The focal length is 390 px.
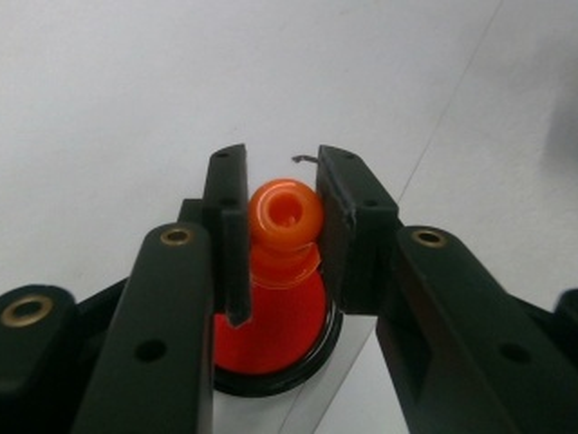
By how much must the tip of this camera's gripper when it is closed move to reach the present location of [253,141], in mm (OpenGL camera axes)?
(-13, 32, -86)

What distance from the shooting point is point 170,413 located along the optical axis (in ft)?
0.140

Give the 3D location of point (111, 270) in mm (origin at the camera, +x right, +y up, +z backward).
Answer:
(-70, -21, -149)

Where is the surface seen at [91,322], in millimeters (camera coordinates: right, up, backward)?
(-35, -19, -67)

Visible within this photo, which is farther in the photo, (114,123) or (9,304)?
(114,123)

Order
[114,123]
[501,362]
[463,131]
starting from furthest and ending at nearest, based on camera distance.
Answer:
[463,131] > [114,123] > [501,362]

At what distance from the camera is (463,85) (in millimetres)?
243

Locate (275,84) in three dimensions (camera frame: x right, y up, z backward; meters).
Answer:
(-0.008, 0.073, -0.215)

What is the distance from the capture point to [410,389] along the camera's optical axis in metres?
0.073

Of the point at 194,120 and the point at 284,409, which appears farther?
the point at 194,120

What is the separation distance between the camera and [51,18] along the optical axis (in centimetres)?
21.0

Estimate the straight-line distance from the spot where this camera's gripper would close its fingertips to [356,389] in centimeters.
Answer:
8.3

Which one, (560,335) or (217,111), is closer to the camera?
(560,335)

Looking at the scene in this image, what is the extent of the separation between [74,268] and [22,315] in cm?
9.9

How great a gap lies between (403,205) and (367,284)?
0.364ft

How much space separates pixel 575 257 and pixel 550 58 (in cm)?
15.0

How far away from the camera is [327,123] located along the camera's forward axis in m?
0.208

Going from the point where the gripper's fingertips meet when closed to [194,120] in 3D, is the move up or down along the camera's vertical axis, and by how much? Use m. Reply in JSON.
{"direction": "up", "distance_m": 0.044}

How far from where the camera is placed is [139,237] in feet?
0.519

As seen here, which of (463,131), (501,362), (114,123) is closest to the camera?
(501,362)

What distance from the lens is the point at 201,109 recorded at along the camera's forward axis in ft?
0.648

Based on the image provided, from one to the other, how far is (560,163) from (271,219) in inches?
7.71

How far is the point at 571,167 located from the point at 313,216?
0.630ft

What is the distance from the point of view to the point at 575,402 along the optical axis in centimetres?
4.8

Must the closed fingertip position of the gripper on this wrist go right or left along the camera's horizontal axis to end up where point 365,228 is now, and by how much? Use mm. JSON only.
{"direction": "right", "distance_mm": 21}

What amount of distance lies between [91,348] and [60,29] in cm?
21.3

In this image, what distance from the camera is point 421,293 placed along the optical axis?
0.221ft
